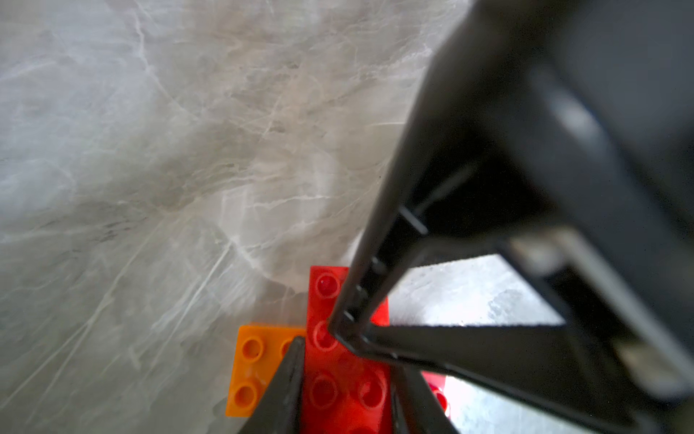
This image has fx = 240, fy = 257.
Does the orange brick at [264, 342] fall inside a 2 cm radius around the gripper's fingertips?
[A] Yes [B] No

B

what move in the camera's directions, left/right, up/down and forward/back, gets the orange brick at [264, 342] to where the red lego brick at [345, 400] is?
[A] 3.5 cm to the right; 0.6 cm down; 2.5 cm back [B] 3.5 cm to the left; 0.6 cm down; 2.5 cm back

A

